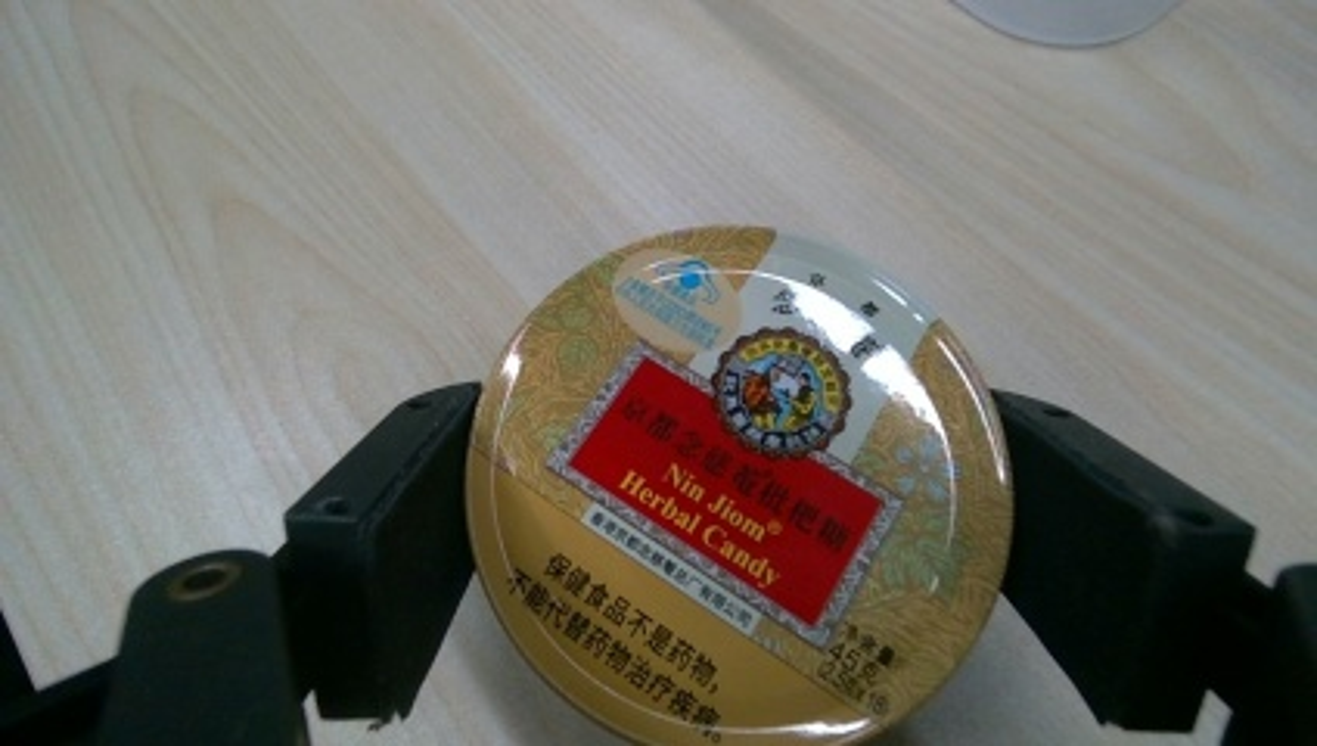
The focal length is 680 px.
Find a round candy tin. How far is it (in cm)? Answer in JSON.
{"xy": [737, 483], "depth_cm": 7.8}
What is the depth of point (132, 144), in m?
0.155
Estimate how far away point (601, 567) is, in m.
0.076
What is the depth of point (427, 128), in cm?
15.4
